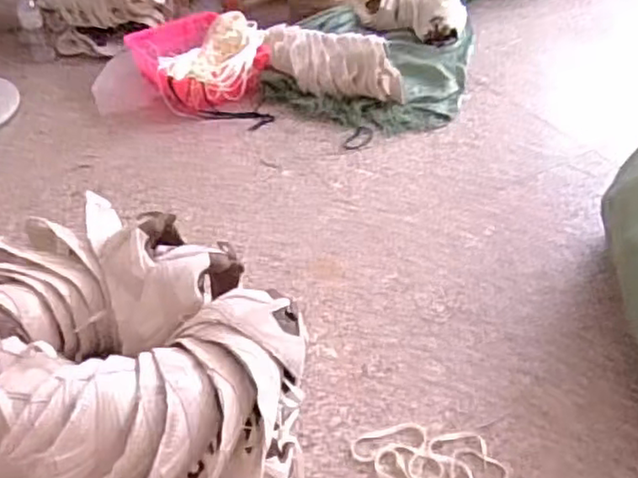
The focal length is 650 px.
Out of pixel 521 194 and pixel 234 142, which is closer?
pixel 521 194

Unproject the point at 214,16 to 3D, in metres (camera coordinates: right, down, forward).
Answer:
(-0.296, -0.628, 1.834)

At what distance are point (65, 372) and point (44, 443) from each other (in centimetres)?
8.1

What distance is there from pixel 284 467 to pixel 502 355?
49.6 centimetres

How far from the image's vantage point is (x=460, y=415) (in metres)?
1.01

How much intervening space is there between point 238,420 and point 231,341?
8.0 centimetres

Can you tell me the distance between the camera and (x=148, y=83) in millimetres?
1763

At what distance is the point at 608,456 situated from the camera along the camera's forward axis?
955 millimetres

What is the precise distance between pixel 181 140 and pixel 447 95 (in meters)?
0.71

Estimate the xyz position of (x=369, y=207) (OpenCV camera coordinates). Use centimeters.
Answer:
(11.0, -6.8, 140.9)

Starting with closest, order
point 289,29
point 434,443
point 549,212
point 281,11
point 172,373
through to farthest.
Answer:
point 172,373 < point 434,443 < point 549,212 < point 289,29 < point 281,11

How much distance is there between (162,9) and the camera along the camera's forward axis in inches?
77.12

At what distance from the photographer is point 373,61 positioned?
166.1 centimetres

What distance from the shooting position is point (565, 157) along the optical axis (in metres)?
1.53

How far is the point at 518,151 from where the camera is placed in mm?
1546

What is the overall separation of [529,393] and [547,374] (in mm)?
55

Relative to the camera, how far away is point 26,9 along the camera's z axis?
1860mm

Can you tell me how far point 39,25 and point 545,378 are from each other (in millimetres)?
1680

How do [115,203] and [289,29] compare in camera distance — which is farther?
[289,29]

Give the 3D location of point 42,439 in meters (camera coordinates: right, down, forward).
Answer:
(-0.259, 0.188, 0.610)

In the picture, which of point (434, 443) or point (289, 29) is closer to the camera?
point (434, 443)

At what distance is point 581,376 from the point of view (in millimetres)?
1061

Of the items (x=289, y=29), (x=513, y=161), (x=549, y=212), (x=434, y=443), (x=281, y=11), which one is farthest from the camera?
(x=281, y=11)
